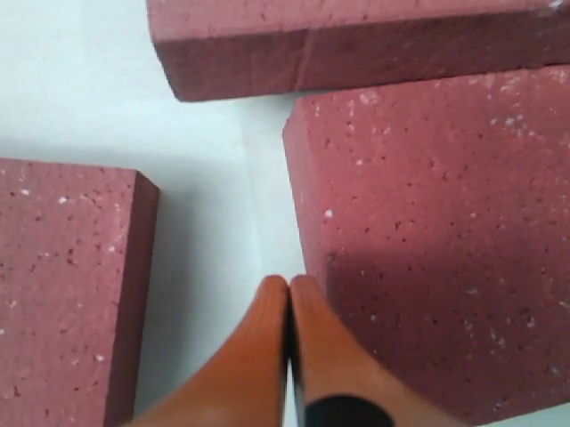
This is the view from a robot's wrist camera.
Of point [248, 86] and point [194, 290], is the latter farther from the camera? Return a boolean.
True
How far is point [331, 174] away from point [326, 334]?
0.073 m
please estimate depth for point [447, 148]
0.156 m
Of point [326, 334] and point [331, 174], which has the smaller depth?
Point [326, 334]
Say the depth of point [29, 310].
0.132 m
